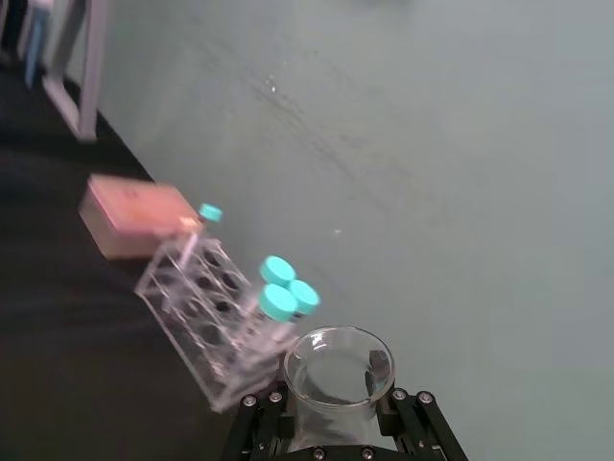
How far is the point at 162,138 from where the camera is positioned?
105.7 cm

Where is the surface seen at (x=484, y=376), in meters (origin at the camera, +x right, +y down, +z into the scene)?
(0.288, 0.235, 0.609)

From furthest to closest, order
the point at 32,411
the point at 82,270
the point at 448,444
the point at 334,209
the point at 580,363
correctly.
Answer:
the point at 334,209 > the point at 580,363 > the point at 82,270 > the point at 32,411 > the point at 448,444

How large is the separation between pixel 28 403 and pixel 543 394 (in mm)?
642

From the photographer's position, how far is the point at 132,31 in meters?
1.119

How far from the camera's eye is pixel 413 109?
2.140ft

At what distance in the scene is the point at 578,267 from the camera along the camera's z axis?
531 millimetres

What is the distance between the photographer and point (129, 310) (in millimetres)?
393

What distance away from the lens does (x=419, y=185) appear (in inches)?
25.72

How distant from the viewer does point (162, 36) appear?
1.039 m

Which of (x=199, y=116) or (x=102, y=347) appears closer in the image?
(x=102, y=347)

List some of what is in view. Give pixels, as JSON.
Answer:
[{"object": "beaker", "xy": [338, 376]}]

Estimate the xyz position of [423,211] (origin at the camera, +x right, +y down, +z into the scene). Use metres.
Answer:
(0.202, -0.034, 0.651)

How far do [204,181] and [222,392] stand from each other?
2.243 ft

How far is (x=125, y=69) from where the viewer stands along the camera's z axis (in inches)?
45.31

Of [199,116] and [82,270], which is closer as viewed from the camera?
[82,270]

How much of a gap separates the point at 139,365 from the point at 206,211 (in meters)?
0.160

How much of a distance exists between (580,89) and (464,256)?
28.5 cm
